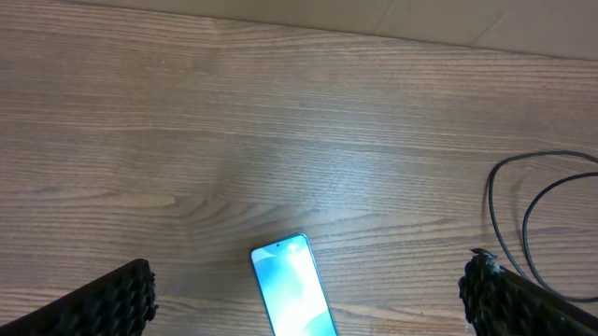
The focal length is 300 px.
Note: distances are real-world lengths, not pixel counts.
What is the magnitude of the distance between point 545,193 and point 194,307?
1.669ft

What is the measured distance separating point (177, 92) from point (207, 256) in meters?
0.221

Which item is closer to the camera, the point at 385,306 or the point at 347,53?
the point at 385,306

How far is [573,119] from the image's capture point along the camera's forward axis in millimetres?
457

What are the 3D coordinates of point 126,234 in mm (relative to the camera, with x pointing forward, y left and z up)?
(379, 218, -83)

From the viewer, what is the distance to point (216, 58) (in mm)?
420

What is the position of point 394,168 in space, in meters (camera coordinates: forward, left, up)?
(0.421, -0.131, 0.001)

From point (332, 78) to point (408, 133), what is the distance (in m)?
0.133

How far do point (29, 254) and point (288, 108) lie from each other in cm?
37.0

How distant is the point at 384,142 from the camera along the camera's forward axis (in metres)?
0.425

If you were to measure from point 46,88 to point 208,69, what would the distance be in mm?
212

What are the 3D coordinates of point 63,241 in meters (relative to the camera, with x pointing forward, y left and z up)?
(0.373, 0.294, -0.090)

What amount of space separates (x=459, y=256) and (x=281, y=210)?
0.250 meters

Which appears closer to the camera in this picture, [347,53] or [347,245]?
[347,245]

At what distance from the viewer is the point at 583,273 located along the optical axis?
1.391 ft

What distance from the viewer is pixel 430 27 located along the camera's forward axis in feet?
1.390

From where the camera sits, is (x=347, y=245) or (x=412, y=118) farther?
(x=412, y=118)

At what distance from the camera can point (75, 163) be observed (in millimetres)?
386

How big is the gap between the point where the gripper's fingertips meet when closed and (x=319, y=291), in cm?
31.4

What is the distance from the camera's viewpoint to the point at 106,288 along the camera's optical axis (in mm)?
69

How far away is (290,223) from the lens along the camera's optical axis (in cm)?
39.9

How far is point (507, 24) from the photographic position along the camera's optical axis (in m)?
0.408

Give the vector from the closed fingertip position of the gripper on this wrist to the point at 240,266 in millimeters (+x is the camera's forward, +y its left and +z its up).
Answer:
(291, 75, -91)

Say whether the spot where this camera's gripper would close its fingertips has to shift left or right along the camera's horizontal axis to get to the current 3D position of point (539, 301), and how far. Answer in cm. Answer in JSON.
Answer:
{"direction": "right", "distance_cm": 5.7}

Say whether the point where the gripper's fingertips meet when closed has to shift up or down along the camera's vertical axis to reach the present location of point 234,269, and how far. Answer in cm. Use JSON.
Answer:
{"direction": "down", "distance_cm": 9.4}
